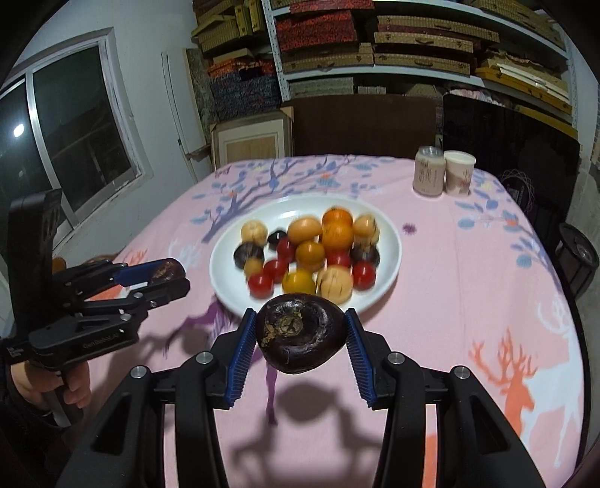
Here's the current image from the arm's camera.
If the arm drove the camera straight at either of the dark fruit at [300, 329] or the orange fruit at [338, 234] at the same speed, which would leave less time to stop before impact?
Answer:
The dark fruit
From the camera's view, which side of the orange fruit at [338, 234] faces away from the paper cup at [459, 163], left or right, so a sideways reach there won't hit the paper cup at [459, 163]?
Answer:
Left
After a horizontal flip of the picture, would the dark fruit at [300, 329] sit further to the right or left than the paper cup at [459, 163]?
Answer:
Right
